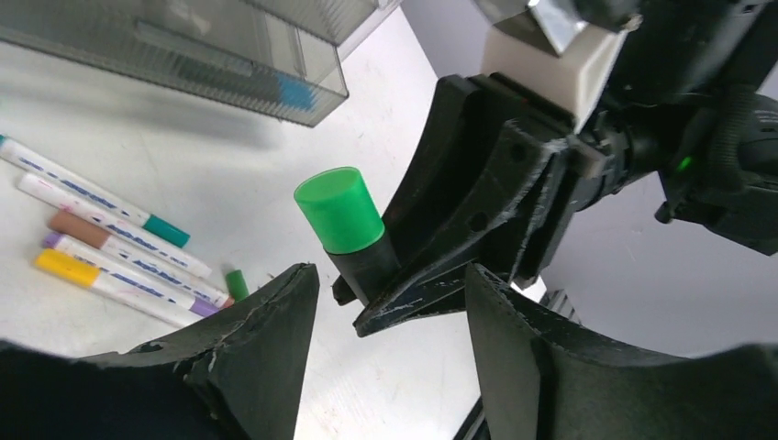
How far is the green-capped marker at (333, 199) from the end of the gripper fingers? Roughly is fine. -> Measured at the fingertips, my distance to the green-capped marker at (333, 199) is 3 centimeters.
